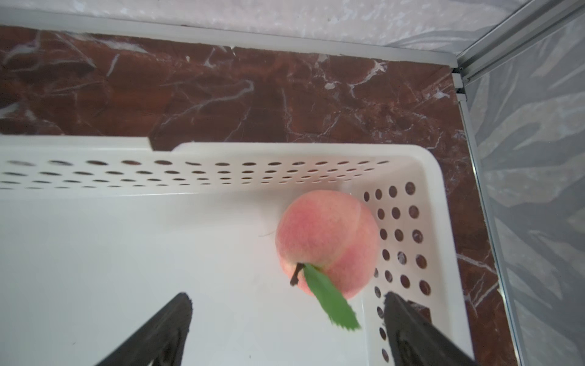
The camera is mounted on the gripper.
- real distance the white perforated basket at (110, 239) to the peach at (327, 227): 15.6 cm
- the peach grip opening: 6.5 cm
